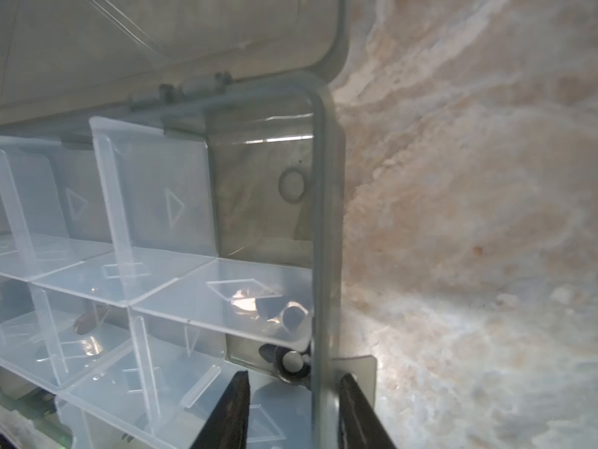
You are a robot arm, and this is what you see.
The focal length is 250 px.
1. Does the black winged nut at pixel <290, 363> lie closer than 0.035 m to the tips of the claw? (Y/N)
N
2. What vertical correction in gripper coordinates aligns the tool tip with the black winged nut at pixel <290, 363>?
down: 0.030 m
